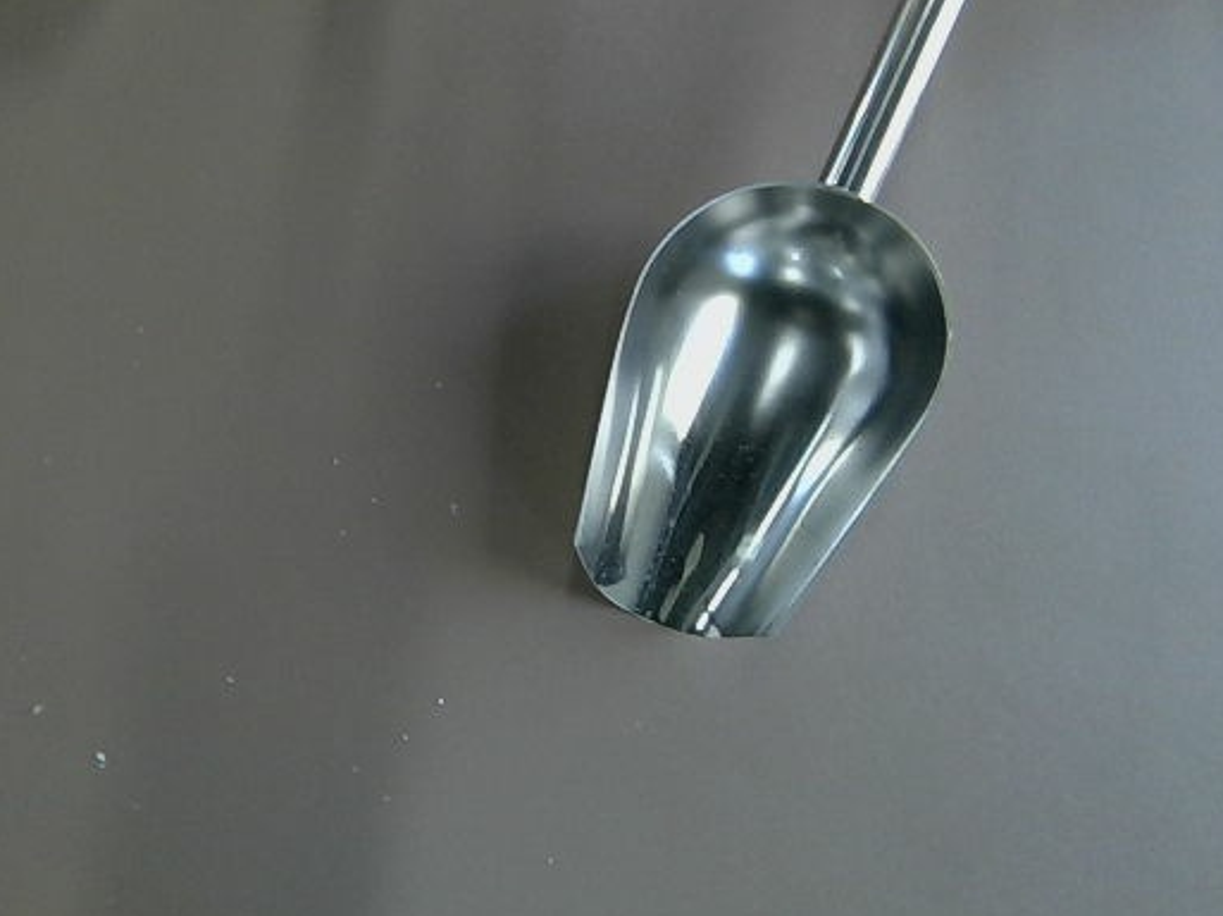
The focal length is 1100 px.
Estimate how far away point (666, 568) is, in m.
0.36
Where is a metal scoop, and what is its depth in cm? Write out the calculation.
Pixel: (775, 375)
Edge pixels: (685, 220), (945, 320)
Span in the image = sqrt((945 - 685)**2 + (320 - 220)**2) = 279 px
Physical span ~ 8.4 cm
Distance from the camera = focal length * physical span / span in the image = 1100 * 8.4 / 279 = 33.1 cm
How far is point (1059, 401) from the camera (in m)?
0.37
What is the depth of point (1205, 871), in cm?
35.1
